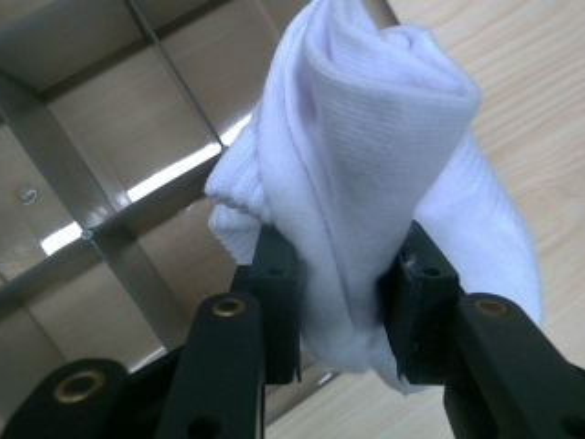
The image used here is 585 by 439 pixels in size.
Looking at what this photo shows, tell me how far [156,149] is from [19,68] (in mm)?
61

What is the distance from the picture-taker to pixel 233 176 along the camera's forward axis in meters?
0.094

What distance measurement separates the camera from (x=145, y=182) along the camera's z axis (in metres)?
0.193

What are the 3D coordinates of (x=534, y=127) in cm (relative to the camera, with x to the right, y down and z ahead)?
(13.7, -5.2, 22.1)

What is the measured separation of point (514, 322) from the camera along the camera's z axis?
2.54 inches

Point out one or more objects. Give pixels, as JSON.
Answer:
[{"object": "rolled white sock", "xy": [370, 172]}]

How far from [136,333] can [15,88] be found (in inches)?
4.71

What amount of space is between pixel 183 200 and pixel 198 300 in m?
0.051

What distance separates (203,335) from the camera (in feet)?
0.204

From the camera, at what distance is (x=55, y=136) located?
0.570 ft

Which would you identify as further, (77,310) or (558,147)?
(558,147)

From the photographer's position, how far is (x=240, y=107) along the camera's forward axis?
19.8cm

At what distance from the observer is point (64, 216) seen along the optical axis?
0.188m

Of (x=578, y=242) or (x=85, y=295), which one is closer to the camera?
(x=85, y=295)

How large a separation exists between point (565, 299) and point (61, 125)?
0.942ft

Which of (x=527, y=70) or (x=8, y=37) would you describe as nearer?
(x=8, y=37)

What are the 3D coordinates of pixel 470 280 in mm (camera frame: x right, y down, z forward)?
(45, 15, 98)

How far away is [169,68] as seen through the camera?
193 millimetres
